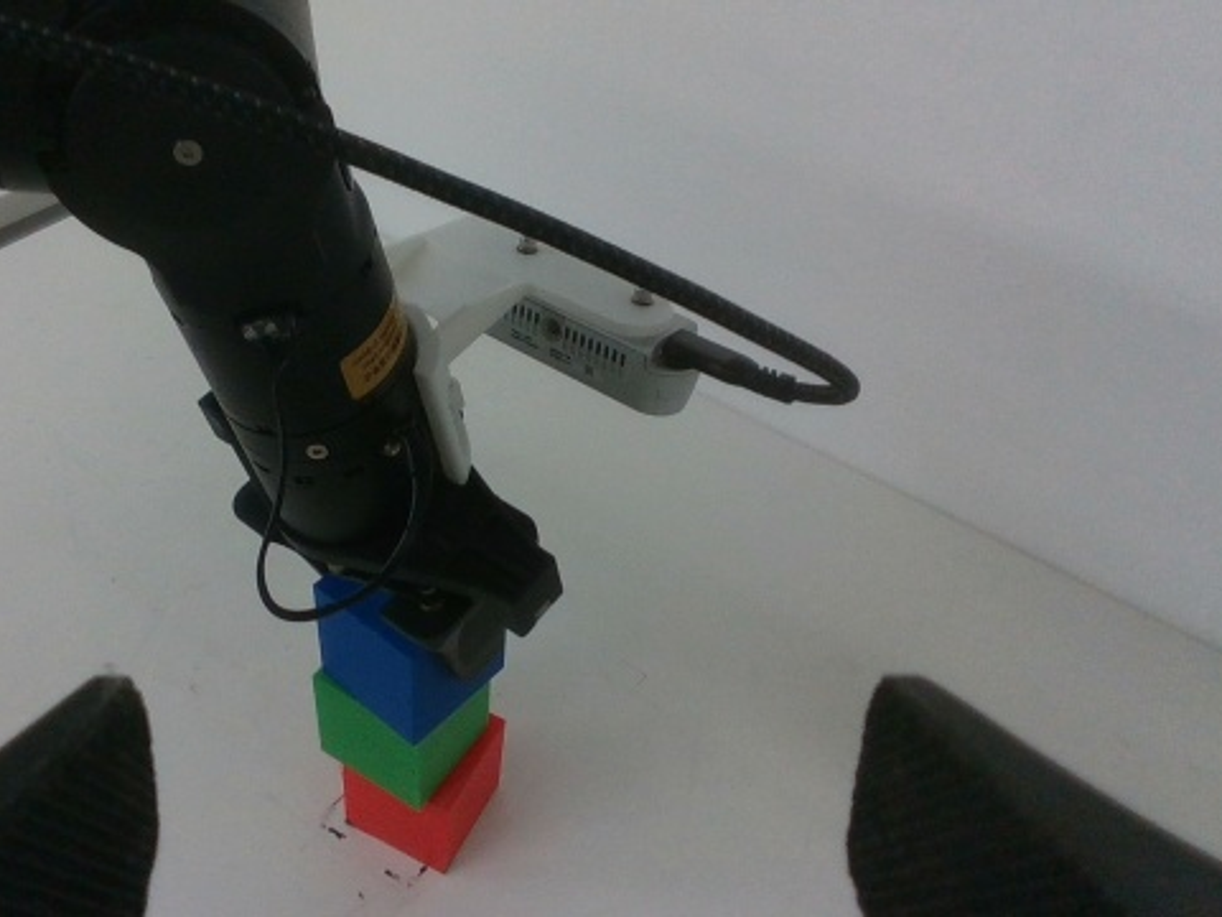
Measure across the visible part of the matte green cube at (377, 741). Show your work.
Real size ≈ 5.7 cm
Opposite edges: (322, 737), (467, 748)
Size in the image = sqrt((467 - 322)^2 + (748 - 737)^2) = 145 px
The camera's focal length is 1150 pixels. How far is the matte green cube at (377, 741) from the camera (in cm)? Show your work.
Distance from the camera = focal length * real size / size in the image = 1150 * 5.7 / 145 = 45.2 cm
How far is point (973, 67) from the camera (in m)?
0.527
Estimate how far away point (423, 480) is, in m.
0.325
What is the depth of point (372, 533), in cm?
33.5
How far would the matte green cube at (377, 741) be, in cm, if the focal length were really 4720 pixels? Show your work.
Distance from the camera = focal length * real size / size in the image = 4720 * 5.7 / 145 = 185.5 cm
